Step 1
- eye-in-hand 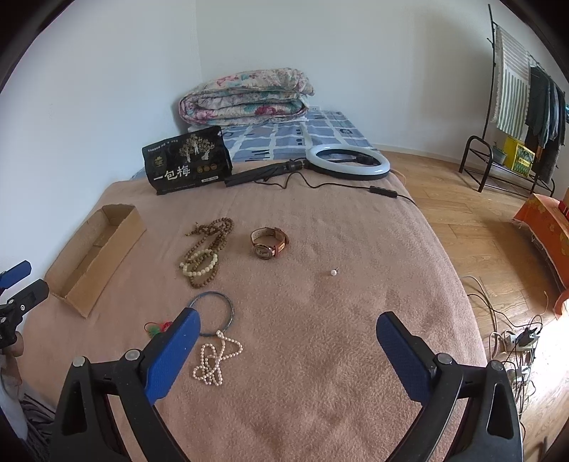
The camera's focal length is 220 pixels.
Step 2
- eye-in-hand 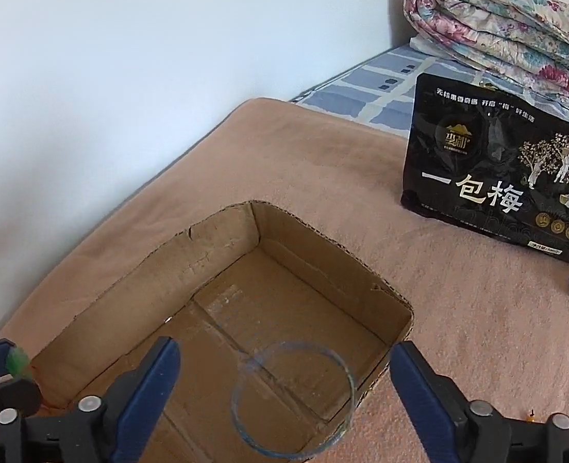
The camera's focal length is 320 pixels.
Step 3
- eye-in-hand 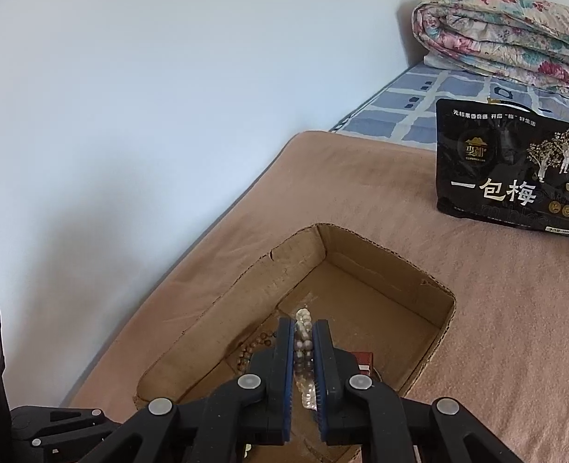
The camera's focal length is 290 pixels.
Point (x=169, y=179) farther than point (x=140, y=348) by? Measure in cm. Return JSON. {"answer_cm": 6.5}
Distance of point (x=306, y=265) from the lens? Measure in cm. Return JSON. {"answer_cm": 31.1}
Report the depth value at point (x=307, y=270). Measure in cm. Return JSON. {"answer_cm": 31.4}
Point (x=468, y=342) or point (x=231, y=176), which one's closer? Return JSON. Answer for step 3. {"answer": "point (x=468, y=342)"}
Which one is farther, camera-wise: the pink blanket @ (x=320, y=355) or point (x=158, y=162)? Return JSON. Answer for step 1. {"answer": "point (x=158, y=162)"}
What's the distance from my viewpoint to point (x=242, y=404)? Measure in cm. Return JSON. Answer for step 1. {"answer_cm": 19.3}
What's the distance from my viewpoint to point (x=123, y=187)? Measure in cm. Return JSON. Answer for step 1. {"answer_cm": 59.8}
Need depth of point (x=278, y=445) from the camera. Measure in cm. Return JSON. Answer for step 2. {"answer_cm": 18.0}
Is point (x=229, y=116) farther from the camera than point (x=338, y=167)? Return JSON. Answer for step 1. {"answer": true}
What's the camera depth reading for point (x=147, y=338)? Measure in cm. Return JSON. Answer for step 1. {"answer_cm": 24.7}
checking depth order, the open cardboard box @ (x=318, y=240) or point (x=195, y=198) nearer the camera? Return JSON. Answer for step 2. {"answer": "open cardboard box @ (x=318, y=240)"}
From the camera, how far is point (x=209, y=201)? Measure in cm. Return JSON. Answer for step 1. {"answer_cm": 48.5}
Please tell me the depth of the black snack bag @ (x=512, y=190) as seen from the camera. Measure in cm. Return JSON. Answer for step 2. {"answer_cm": 25.2}
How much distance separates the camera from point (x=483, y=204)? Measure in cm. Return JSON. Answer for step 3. {"answer_cm": 28.0}
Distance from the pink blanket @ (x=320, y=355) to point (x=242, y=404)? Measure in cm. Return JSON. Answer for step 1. {"answer_cm": 10.8}
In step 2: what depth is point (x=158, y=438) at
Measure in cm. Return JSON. {"answer_cm": 18.4}
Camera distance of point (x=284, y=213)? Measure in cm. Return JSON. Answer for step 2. {"answer_cm": 24.5}
